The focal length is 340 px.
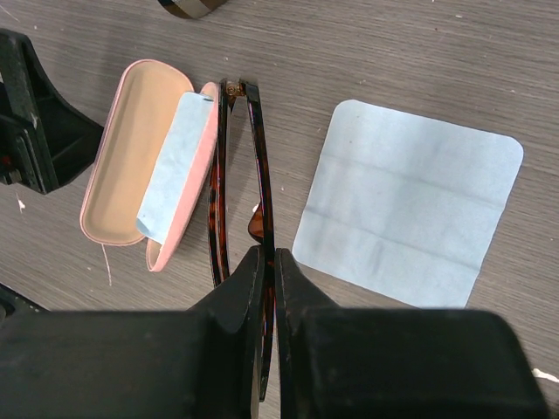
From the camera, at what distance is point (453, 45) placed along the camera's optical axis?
24.1 centimetres

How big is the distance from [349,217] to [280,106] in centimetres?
10.7

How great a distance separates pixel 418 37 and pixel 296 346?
0.882 ft

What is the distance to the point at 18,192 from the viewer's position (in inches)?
14.84

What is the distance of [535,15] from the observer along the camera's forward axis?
0.225 metres

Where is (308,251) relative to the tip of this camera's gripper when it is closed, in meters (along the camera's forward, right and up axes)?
(0.133, 0.030, -0.014)

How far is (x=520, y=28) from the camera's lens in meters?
0.228

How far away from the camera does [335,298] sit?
279 millimetres

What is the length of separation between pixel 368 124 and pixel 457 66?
2.81 inches

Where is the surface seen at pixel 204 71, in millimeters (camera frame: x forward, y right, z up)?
(299, -61, 125)

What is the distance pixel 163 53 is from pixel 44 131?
0.439ft

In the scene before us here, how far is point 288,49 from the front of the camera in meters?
0.276

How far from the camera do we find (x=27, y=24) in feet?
1.169

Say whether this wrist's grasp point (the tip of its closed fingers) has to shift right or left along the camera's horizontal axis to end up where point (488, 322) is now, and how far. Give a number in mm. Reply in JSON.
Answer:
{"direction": "right", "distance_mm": 23}

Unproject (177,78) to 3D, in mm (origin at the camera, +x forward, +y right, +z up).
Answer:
(281, -80, 111)

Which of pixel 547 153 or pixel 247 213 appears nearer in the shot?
pixel 547 153

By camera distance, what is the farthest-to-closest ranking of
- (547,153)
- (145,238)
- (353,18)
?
(145,238)
(353,18)
(547,153)

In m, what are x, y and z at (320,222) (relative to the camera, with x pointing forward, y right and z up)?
(0.278, 0.037, -0.007)

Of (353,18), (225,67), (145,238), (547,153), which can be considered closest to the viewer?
(547,153)

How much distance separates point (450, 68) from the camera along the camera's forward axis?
0.242 m

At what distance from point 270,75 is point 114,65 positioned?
0.159m

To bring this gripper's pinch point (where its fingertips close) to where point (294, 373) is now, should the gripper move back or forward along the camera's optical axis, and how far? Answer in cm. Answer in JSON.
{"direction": "back", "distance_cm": 9.7}

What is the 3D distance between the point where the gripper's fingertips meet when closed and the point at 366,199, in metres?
0.140

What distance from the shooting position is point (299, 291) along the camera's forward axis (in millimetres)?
94

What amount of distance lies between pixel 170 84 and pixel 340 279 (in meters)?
0.212

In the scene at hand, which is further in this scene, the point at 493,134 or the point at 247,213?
the point at 247,213

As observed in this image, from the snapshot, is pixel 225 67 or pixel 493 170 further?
pixel 225 67
